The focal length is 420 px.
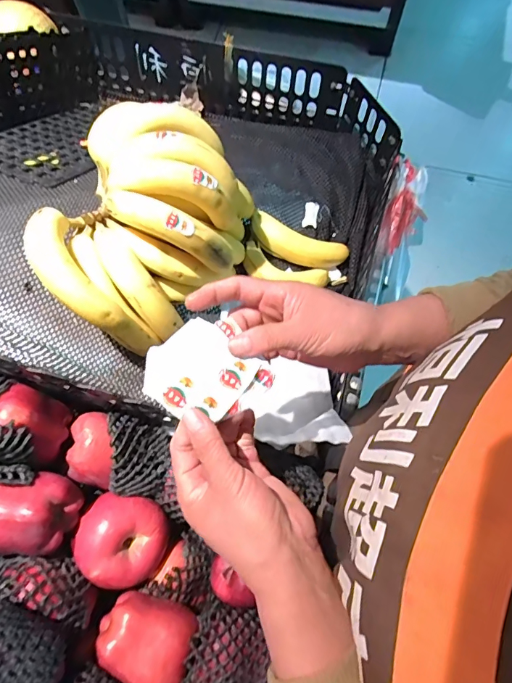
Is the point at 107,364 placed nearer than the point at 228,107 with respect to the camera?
Yes

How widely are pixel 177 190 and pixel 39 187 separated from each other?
0.23 metres

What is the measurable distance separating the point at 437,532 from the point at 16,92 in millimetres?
907

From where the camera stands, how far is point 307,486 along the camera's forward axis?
1.458 ft

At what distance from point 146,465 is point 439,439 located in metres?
0.32

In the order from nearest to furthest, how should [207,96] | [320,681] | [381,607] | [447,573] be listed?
[447,573], [381,607], [320,681], [207,96]

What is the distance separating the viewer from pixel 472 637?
162mm

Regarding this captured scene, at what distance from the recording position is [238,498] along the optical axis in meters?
0.28

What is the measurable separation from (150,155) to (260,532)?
0.41m

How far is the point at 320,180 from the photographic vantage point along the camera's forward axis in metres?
0.79

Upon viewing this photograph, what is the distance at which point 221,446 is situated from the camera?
30.0cm

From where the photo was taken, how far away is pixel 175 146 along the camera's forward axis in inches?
18.96

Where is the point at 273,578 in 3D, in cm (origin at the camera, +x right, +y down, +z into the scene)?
(1.1, 15.2, 27.3)

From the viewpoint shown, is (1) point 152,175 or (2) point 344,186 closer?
(1) point 152,175

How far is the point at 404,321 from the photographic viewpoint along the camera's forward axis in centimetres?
34.4

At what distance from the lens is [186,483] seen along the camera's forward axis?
314 mm

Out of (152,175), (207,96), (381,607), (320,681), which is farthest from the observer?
(207,96)

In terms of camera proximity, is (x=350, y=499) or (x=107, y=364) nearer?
(x=350, y=499)

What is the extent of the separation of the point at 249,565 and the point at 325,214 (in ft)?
2.01

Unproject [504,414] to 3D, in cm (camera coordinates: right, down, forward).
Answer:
(11.8, 3.5, 20.1)

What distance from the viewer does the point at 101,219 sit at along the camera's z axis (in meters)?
0.53

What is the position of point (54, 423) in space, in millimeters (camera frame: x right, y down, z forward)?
(-202, 83, 426)

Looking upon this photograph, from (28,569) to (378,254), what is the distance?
0.66 meters
